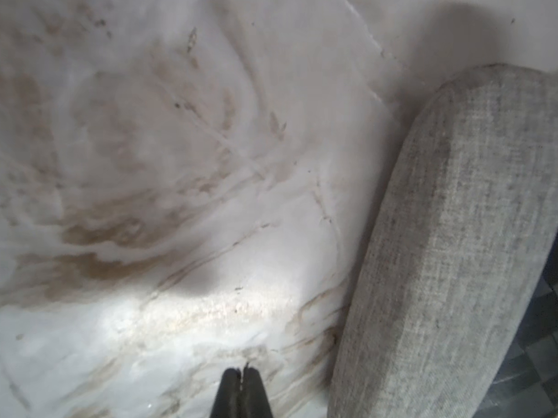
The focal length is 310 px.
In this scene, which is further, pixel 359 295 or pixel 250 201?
pixel 359 295

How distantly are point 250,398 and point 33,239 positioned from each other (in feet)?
0.24

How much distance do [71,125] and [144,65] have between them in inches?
0.98

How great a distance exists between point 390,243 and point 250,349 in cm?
6.7

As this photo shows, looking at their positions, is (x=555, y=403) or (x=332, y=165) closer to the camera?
(x=332, y=165)

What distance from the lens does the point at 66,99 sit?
2.92 inches

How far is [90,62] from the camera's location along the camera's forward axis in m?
0.07

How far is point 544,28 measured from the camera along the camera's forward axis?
13.4cm

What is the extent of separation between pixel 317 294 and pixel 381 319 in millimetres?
26

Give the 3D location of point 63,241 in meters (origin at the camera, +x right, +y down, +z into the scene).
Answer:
(-0.064, 0.009, 0.084)

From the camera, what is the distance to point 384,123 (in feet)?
0.38

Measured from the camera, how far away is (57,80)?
7.2 cm

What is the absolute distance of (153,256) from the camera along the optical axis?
0.316ft

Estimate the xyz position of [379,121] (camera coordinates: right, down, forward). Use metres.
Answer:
(0.035, -0.029, 0.116)

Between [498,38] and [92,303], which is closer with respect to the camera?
[92,303]

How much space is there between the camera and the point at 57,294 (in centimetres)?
8.7

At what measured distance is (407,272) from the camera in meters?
0.10

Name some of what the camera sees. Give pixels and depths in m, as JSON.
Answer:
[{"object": "grey case", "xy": [464, 257], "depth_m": 0.103}]
